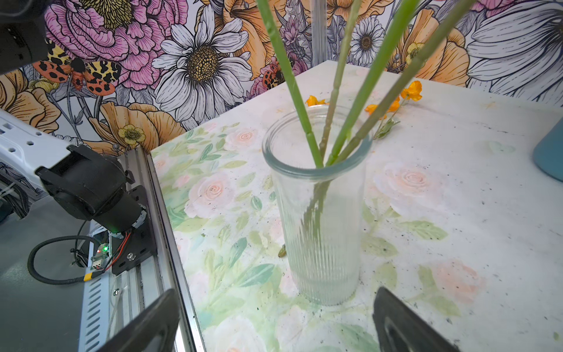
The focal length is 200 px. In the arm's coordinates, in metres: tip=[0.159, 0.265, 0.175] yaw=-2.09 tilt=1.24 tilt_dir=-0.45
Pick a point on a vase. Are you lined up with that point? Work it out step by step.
Vase: at (319, 196)
Going straight down, the gripper lands at: (306, 349)
Offset right in the picture: about 0.030 m
Offset up in the picture: about 0.050 m
Picture right, in the arm's axes = (cos(yaw), sin(yaw)) = (cos(-2.09), sin(-2.09)) = (-0.496, -0.868)
Picture up, in the arm's axes = (-sin(yaw), cos(yaw)) = (0.868, -0.496)
Move = offset right * picture right + offset up * picture up = 0.030 * (-0.496, -0.868) + 0.050 * (0.868, -0.496) = (0.029, -0.051) m
New position = tip + move = (0.159, 0.265) + (0.029, -0.051) = (0.188, 0.214) m
Length of the move = sqrt(0.029^2 + (-0.051)^2) = 0.059 m
Lined up (within 0.02 m)? 0.059 >= 0.02, so no
